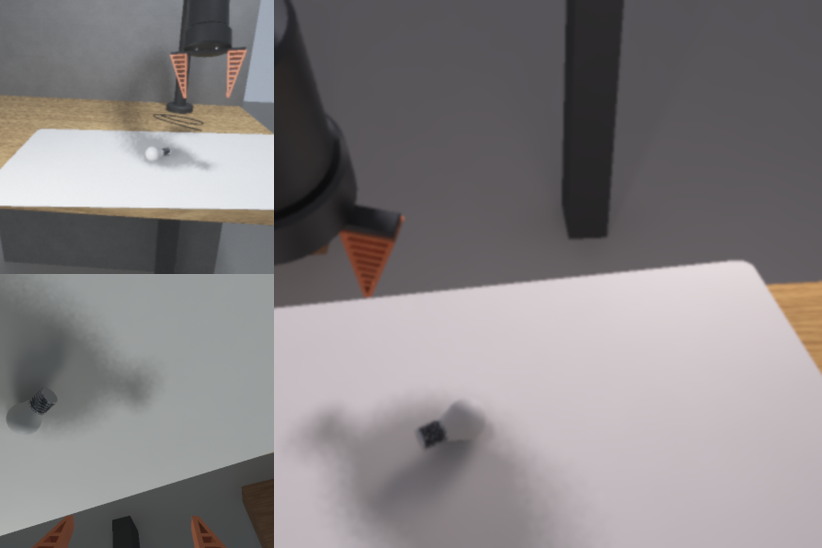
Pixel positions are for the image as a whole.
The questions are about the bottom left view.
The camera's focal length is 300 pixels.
[request] Along the camera's depth axis, how much farther is the point at (x=115, y=448) than the bulb at pixel (x=30, y=413)? Answer in a sentence.
[reply] The point at (x=115, y=448) sits 6.3 centimetres further back.
[request] the depth at the point at (x=187, y=277)? Answer in a sentence.
[reply] I'd say 22.6 centimetres.
[request] Estimate the camera's range to the point at (x=67, y=509). Tell me briefly.
[reply] Roughly 37.2 centimetres from the viewpoint.
[request] Between the point at (x=100, y=303) and the point at (x=69, y=481), which is further from where the shot was taken? Tell me briefly.
[reply] The point at (x=69, y=481), by depth.
[request] Give the 3D distance separating the point at (x=205, y=298) and the point at (x=69, y=481). Tell me briefly.
[reply] approx 23.6 centimetres
[request] Range to the point at (x=205, y=298)? Tell me briefly.
[reply] Estimated at 23.5 centimetres.
